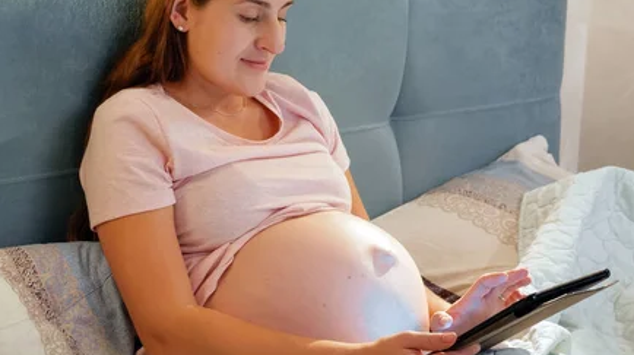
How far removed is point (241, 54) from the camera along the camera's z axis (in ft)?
4.59

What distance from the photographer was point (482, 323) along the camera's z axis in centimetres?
121

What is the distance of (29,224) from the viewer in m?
1.40

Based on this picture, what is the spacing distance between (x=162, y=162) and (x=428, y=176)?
0.77 m

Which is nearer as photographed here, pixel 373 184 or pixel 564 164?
pixel 373 184

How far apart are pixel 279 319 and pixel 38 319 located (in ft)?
0.98

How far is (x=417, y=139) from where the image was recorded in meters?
1.96

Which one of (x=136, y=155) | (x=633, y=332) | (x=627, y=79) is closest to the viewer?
(x=136, y=155)

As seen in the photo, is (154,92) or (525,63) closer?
(154,92)

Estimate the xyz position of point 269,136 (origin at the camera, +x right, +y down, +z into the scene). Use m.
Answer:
(-0.07, -0.06, 1.51)

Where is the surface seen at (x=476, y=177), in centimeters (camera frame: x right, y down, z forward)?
(30, 0, 198)

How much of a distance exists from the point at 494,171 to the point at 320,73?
46cm

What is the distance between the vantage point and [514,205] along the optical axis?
190 cm

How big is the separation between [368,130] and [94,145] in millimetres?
646

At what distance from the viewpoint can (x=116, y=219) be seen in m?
1.28

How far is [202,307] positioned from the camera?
4.24 ft

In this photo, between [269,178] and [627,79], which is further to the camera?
[627,79]

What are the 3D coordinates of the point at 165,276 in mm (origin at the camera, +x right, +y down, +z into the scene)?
(-186, 122, 1269)

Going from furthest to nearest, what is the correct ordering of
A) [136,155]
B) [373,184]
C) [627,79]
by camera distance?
[627,79] → [373,184] → [136,155]

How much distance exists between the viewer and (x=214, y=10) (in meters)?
1.38

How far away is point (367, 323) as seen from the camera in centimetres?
133

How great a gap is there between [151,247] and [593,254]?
0.77 metres

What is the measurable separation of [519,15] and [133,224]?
3.63 ft
